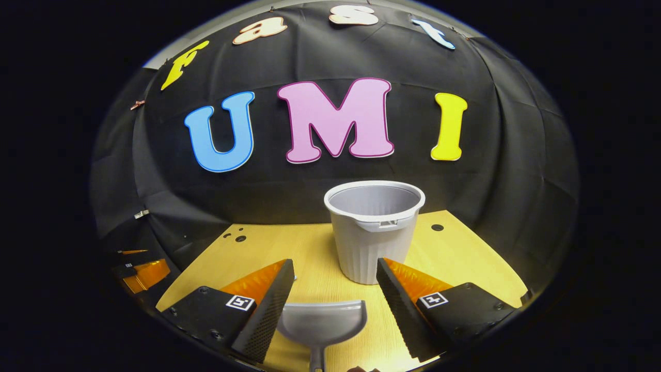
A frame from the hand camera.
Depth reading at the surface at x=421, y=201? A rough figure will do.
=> 286 millimetres
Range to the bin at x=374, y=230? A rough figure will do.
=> 254 millimetres
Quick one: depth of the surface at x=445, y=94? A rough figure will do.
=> 376 millimetres
